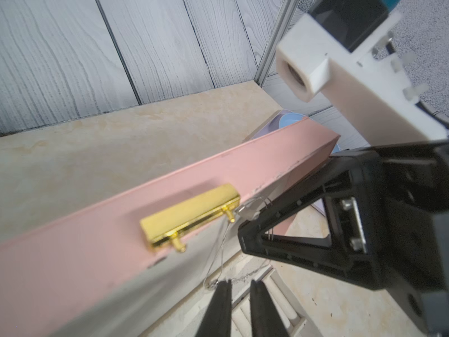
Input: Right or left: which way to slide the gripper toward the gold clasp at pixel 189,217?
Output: Left
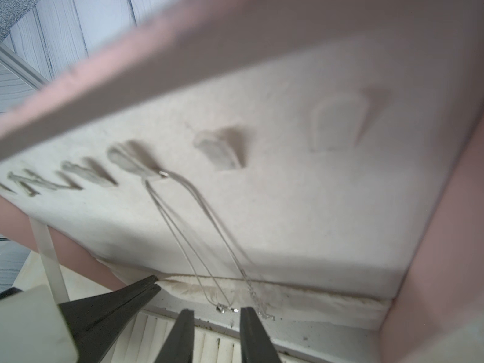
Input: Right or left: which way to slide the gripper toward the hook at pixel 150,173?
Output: Left
